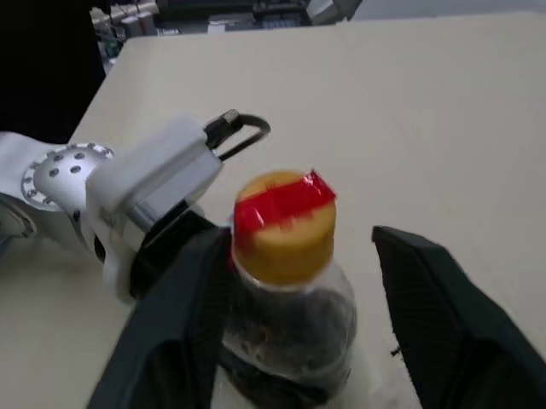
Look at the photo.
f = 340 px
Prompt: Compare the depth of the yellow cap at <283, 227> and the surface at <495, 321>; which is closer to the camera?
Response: the surface at <495, 321>

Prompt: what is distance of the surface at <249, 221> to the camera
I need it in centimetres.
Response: 9.3 centimetres

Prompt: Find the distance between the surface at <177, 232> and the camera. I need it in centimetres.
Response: 16.2 centimetres

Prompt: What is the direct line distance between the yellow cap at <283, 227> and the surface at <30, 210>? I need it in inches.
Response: 7.8 inches

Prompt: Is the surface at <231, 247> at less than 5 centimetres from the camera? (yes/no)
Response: no

